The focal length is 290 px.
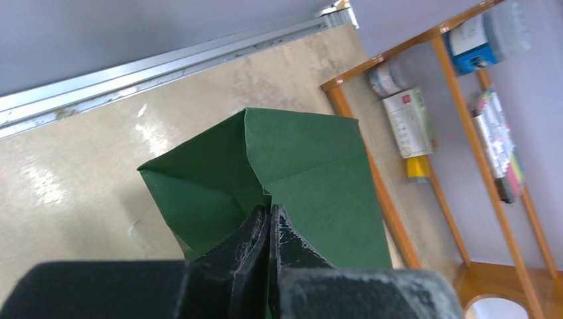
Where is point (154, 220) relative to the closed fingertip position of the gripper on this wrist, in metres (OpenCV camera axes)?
(-0.113, 0.030, 0.112)

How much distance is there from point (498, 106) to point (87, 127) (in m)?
0.51

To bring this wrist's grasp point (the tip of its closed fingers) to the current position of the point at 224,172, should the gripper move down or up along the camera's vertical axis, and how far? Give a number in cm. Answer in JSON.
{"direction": "up", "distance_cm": 1.9}

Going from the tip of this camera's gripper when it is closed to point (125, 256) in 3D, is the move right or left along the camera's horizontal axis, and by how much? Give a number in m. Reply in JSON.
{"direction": "left", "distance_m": 0.129}

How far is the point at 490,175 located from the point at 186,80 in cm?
39.6

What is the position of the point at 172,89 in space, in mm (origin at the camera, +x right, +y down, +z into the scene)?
(-115, -75, 292)

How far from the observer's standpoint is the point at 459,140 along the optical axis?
510 millimetres

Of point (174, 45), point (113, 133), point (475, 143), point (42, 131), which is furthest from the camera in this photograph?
point (475, 143)

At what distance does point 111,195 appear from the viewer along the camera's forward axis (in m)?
0.24

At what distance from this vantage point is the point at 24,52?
20.8cm

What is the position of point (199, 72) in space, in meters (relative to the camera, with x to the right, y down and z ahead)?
(-0.095, -0.099, 0.313)

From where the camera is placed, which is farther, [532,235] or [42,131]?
[532,235]

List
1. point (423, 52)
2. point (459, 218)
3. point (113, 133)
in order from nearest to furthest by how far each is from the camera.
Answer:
1. point (113, 133)
2. point (423, 52)
3. point (459, 218)

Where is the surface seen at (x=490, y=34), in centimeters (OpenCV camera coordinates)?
(23.8, -14.8, 32.7)

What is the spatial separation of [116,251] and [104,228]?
22 mm

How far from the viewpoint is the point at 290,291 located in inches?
1.22

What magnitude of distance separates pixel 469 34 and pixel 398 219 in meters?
0.28

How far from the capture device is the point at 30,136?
216mm

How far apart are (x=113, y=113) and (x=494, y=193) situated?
45.3 cm

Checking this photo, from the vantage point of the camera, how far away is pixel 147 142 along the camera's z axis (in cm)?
26.8

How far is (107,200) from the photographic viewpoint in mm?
241

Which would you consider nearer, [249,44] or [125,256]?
[125,256]

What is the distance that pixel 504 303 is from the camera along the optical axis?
0.51 m

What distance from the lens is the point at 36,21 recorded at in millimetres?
202

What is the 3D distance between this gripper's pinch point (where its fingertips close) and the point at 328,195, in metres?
0.06

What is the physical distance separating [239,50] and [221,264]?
35.0cm

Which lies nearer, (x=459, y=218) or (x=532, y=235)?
(x=532, y=235)
